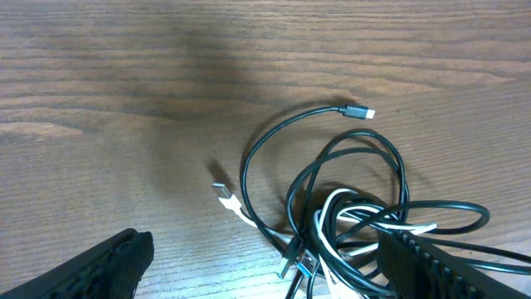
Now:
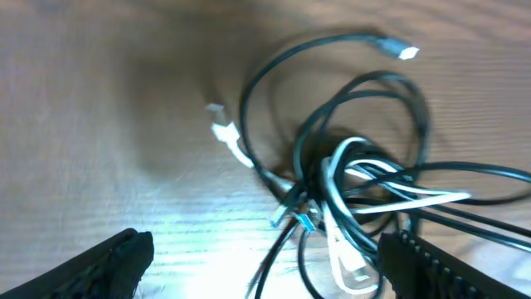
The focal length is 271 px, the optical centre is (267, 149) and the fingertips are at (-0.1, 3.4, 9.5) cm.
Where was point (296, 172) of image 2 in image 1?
[293, 227]
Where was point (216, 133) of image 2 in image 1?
[223, 204]
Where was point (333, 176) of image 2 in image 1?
[323, 226]
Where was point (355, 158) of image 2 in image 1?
[342, 207]
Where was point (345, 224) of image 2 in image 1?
[338, 267]
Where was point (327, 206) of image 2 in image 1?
[319, 253]
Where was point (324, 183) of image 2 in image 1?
[315, 234]
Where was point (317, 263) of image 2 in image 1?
out of view
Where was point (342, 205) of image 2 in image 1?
[332, 251]
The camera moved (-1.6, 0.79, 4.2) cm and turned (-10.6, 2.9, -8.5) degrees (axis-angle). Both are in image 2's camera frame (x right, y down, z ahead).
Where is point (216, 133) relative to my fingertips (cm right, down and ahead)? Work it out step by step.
In image 1: (223, 204)
Lens distortion: small
With the camera's turn undone = (223, 204) rotated by (10.6, -2.9, 8.5) degrees = (206, 146)
Parallax in y = 146 - 133 = 13 px
Pixels from centre = 146 - 149 = -3 px
Depth = (focal length · move down - pixels from centre · move ahead) / parallax = (271 · 0.79 - (-3) · 4.2) / 13 = (214.09 - (-12.6)) / 13 = 226.69 / 13 = 17.4 cm
Right of the camera = (x - centre x) · depth / focal length = (216 - 267) · 17.4 / 271 = -3.3 cm
Down from the camera = (y - centre y) · depth / focal length = (133 - 149) · 17.4 / 271 = -1.0 cm
From the fingertips = (right, down, depth) - fingertips = (-3.3, -1.0, 17.4) - (-0.1, 3.4, 9.5) = (-3.2, -4.4, 7.9) cm
If I closed now, would that point be between the fingertips? no
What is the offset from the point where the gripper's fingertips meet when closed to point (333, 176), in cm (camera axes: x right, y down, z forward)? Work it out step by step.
In image 1: (323, 226)
Lens distortion: small
With the camera's turn undone = (323, 226) rotated by (10.6, -2.9, 8.5) degrees = (299, 180)
Parallax in x = 299 - 333 = -34 px
Pixels from centre = 299 - 267 = 32 px
Depth = (focal length · move right - pixels from centre · move ahead) / parallax = (271 · (-1.6) - 32 · 4.2) / (-34) = (-433.6 - 134.4) / (-34) = -568 / (-34) = 16.7 cm
Right of the camera = (x - centre x) · depth / focal length = (333 - 267) · 16.7 / 271 = 4.1 cm
Down from the camera = (y - centre y) · depth / focal length = (176 - 149) · 16.7 / 271 = 1.7 cm
From the fingertips = (right, down, depth) - fingertips = (4.1, 1.7, 16.7) - (-0.1, 3.4, 9.5) = (4.2, -1.7, 7.2) cm
If I closed now, would that point be between the fingertips? no
